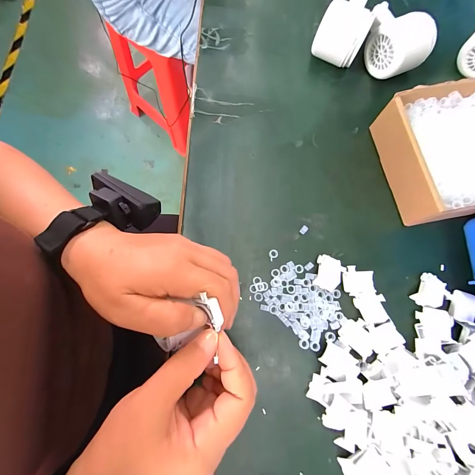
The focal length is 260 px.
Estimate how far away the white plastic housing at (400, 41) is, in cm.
32.0
